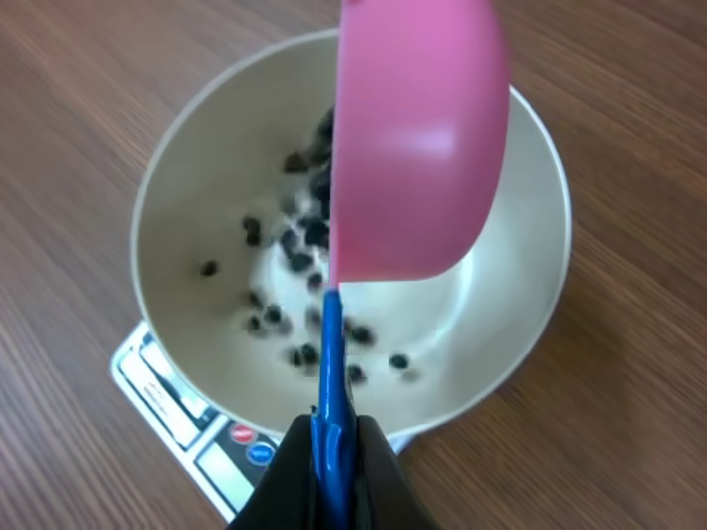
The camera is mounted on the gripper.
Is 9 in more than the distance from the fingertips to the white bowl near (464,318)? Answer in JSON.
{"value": true}
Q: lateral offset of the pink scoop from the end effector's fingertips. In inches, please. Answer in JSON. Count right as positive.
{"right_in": 0.6}
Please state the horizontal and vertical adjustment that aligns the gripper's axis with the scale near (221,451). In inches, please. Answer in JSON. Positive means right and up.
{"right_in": -2.4, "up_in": -4.7}
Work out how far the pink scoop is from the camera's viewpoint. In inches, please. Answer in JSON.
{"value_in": 3.5}
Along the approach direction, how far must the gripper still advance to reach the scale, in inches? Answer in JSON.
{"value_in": 4.4}
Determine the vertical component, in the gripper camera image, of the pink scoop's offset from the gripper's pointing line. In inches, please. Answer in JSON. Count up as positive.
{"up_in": 2.5}
